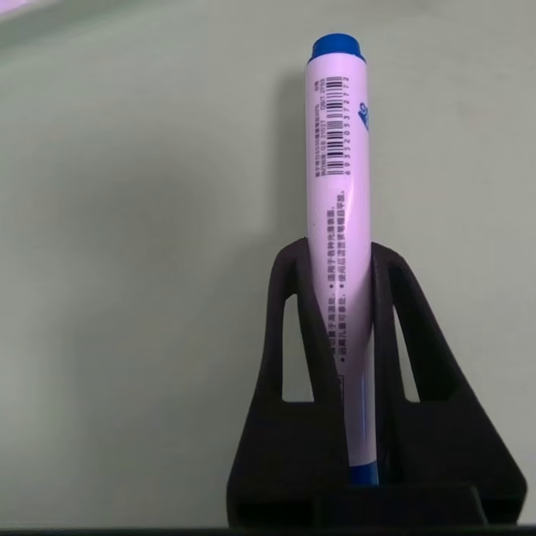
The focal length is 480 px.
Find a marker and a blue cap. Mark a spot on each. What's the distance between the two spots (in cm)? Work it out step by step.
Marker: pixel (335, 73), depth ≈ 11.5 cm
Blue cap: pixel (331, 43), depth ≈ 11.8 cm
Offset in the image plane ≈ 0.8 cm
Depth offset = 11.8 - 11.5 = 0.3 cm
Total distance = √(offset in the image plane² + depth offset²) = √(0.8² + 0.3²) = 0.9 cm
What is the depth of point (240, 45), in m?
0.17
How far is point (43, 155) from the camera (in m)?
0.17
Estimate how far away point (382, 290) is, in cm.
10.7
